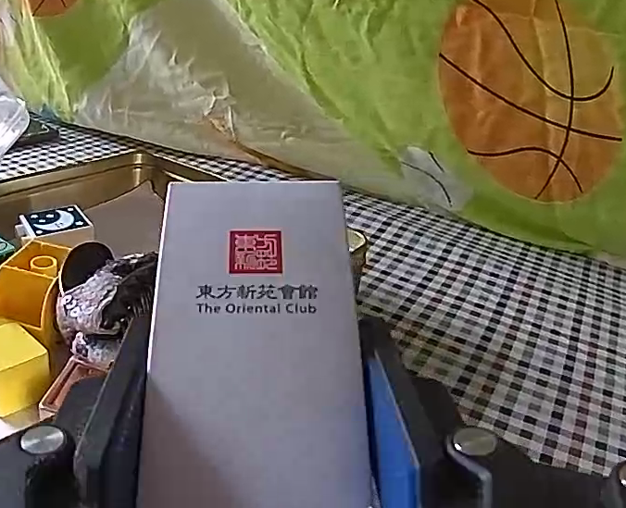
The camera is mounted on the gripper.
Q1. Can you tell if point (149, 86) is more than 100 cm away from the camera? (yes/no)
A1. No.

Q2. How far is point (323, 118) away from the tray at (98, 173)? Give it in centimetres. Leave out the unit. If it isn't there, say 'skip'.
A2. 21

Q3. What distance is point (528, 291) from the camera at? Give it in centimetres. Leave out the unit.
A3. 39

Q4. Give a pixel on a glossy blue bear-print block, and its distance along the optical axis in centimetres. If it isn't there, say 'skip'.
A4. skip

